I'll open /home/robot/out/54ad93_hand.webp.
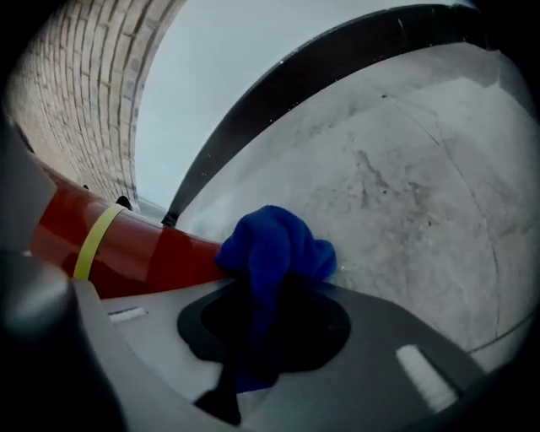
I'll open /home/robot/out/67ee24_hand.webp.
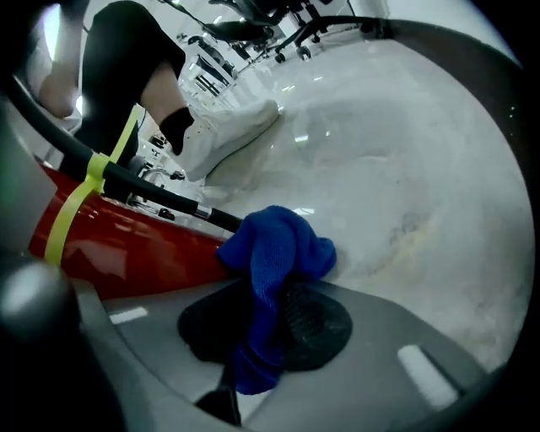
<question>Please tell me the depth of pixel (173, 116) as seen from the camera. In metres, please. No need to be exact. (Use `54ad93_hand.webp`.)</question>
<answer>0.28 m</answer>
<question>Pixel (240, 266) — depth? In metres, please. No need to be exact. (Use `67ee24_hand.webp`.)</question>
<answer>0.08 m</answer>
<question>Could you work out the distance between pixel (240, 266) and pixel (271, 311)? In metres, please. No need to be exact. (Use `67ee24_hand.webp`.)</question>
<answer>0.03 m</answer>
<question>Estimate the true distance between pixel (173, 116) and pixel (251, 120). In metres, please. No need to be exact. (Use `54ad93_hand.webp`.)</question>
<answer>0.27 m</answer>
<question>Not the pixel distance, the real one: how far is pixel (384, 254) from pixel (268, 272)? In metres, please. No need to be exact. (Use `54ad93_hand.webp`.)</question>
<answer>0.09 m</answer>
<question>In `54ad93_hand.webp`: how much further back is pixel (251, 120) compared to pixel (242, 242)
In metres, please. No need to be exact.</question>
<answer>0.18 m</answer>
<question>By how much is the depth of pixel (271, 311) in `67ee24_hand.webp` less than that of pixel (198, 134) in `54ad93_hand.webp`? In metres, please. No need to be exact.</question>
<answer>0.27 m</answer>
